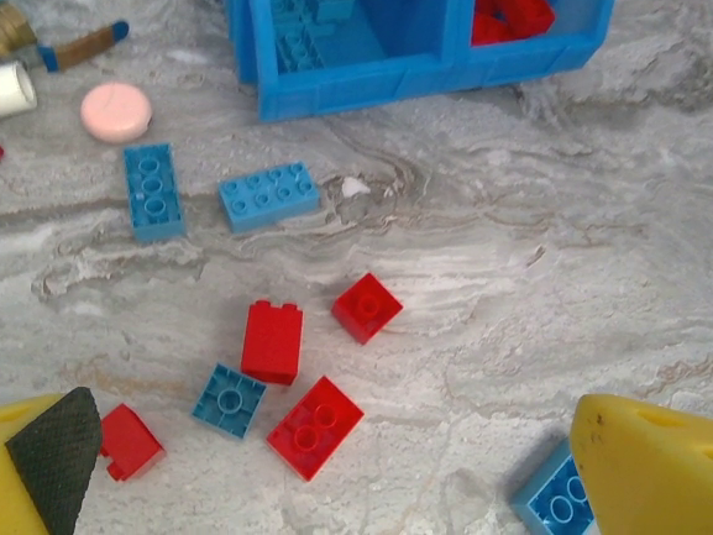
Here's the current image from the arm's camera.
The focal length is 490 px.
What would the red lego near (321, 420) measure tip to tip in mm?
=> about 47 millimeters
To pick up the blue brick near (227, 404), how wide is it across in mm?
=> about 31 millimeters
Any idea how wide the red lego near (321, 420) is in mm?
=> about 31 millimeters
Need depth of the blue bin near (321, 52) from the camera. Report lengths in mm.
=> about 428 millimeters
